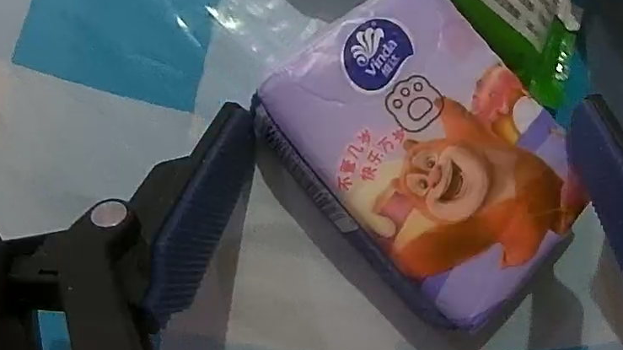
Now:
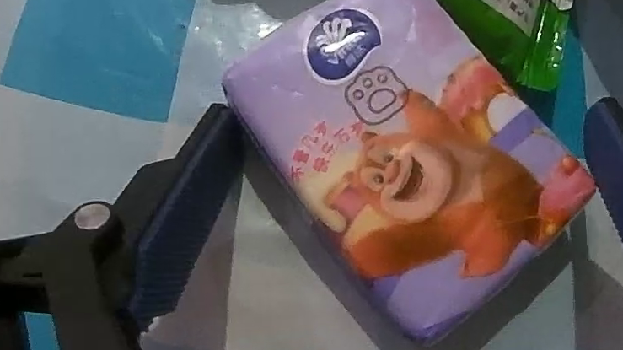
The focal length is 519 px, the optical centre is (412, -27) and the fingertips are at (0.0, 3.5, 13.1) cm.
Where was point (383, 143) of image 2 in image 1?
[425, 149]
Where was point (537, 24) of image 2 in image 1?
[547, 43]
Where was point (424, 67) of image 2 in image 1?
[454, 74]
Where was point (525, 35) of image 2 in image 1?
[537, 53]
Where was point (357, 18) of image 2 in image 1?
[389, 29]
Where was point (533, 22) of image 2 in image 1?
[544, 41]
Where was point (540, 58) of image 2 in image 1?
[546, 76]
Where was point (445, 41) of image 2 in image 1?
[471, 48]
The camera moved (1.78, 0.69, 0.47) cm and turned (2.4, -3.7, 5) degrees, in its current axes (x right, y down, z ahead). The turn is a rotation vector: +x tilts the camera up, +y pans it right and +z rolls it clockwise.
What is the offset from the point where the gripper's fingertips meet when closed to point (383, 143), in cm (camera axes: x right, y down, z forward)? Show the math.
Match in image 1: (425, 149)
Lens distortion: small
With the camera's turn undone = (425, 149) rotated by (-2.4, 3.7, -5) degrees = (476, 171)
Parallax in x = 476 - 383 = 93 px
Pixels from centre = 476 - 412 = 64 px
Depth = (focal length × move right - pixels from centre × move ahead) / parallax = (519 × 1.78 - 64 × 0.47) / 93 = (923.82 - 30.08) / 93 = 893.74 / 93 = 9.6 cm
Right of the camera ≈ -0.6 cm
Down from the camera ≈ 3.3 cm
Offset = (right, down, depth) - fingertips = (-0.6, 3.3, 9.6) - (0.0, 3.5, 13.1) = (-0.6, -0.2, -3.5) cm
Between the fingers? maybe
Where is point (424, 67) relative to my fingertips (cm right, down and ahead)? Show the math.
Match in image 1: (454, 74)
Lens distortion: small
With the camera's turn undone = (454, 74) rotated by (-2.4, 3.7, -5) degrees = (498, 92)
Parallax in x = 498 - 424 = 74 px
Pixels from centre = 498 - 412 = 86 px
Depth = (focal length × move right - pixels from centre × move ahead) / parallax = (519 × 1.78 - 86 × 0.47) / 74 = (923.82 - 40.42) / 74 = 883.4 / 74 = 11.9 cm
Right of the camera = (x - centre x) × depth / focal length = (424 - 412) × 11.9 / 519 = 0.3 cm
Down from the camera = (y - centre y) × depth / focal length = (67 - (-27)) × 11.9 / 519 = 2.2 cm
Offset = (right, down, depth) - fingertips = (0.3, 2.2, 11.9) - (0.0, 3.5, 13.1) = (0.3, -1.3, -1.2) cm
Between the fingers? maybe
